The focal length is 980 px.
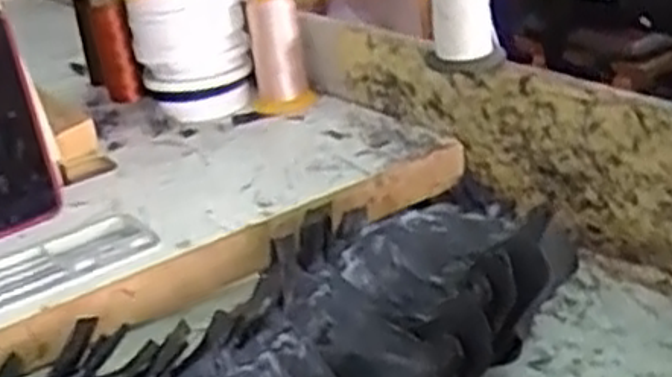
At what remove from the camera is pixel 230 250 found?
0.701 metres

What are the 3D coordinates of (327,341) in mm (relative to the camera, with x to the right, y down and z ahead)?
(-5, 86, 561)

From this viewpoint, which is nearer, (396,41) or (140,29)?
(396,41)

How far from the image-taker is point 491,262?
549 mm

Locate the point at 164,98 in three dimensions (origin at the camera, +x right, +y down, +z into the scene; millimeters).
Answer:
(-164, -87, 936)

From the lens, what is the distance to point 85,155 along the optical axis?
0.894m

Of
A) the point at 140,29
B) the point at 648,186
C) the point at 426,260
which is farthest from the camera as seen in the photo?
the point at 140,29

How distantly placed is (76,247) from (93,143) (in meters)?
0.203

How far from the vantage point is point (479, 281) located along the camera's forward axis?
539mm

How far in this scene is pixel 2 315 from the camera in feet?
2.108

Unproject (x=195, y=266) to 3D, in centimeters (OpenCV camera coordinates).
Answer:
(-9.8, 5.5, 68.7)

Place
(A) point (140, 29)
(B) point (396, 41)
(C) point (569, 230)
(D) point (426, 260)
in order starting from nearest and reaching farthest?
(D) point (426, 260) → (C) point (569, 230) → (B) point (396, 41) → (A) point (140, 29)

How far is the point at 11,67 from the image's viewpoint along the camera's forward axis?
0.815 m

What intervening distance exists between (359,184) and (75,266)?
0.216 metres

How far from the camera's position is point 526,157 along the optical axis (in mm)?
738

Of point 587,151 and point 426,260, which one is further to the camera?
point 587,151

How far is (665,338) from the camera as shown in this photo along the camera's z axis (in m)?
0.590

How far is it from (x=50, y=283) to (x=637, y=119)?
0.403m

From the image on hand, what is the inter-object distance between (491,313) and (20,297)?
322 millimetres

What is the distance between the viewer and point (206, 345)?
0.567 metres

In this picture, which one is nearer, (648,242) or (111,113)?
(648,242)

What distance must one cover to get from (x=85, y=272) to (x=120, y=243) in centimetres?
3.7

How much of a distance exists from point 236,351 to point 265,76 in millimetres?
412
